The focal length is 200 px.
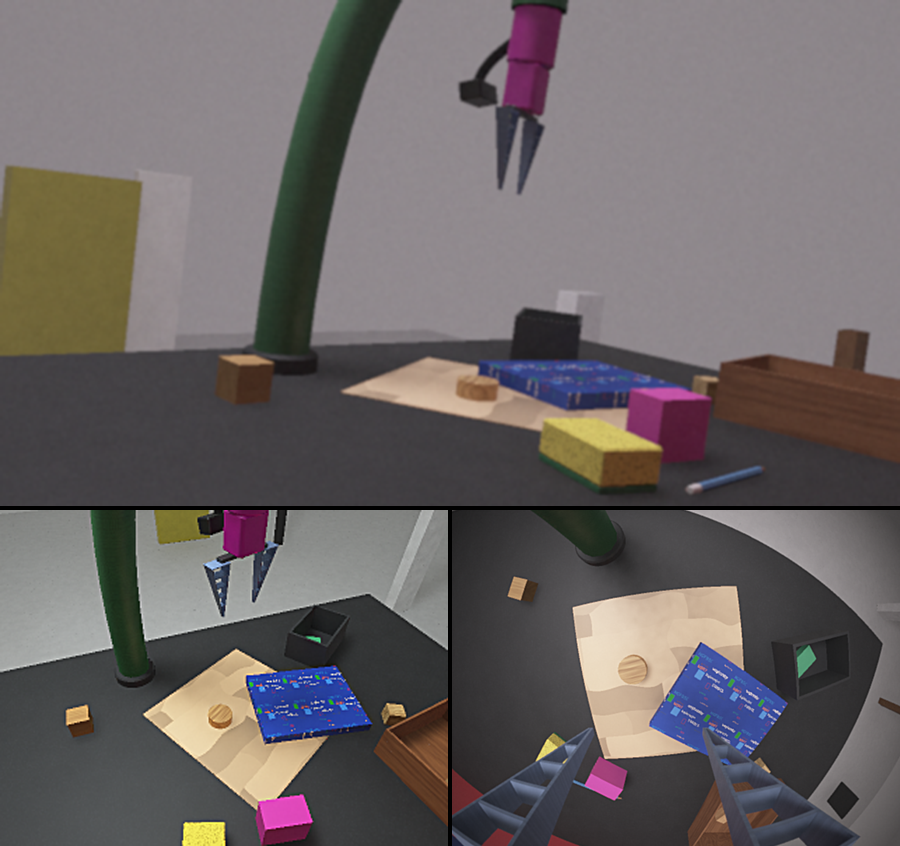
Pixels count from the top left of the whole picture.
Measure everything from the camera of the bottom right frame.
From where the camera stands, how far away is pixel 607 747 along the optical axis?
1.231 feet

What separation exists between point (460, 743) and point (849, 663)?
1098 mm

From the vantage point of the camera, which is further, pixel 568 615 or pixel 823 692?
pixel 823 692

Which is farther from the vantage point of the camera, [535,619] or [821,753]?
[821,753]

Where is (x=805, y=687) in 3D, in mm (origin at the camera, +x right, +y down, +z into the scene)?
(244, 17, 321)

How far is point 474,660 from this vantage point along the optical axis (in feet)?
1.023

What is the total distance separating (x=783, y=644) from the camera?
0.304m

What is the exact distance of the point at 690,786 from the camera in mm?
412

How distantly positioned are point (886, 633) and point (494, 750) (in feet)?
9.358

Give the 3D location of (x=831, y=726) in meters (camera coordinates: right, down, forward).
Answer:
(0.410, 0.126, 0.405)

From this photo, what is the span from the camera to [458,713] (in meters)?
0.339

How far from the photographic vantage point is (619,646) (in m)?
0.332

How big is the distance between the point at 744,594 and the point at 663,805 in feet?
1.638

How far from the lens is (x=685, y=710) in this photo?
34.2cm

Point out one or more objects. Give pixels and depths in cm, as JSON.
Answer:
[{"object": "cube", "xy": [523, 589], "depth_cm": 25.8}, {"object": "box", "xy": [717, 704], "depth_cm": 34.3}, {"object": "block", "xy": [607, 779], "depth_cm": 33.6}, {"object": "cylinder", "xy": [633, 669], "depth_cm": 32.2}]

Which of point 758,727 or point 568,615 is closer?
point 568,615

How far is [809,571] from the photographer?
1.050 metres

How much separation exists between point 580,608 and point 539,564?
14.3 centimetres
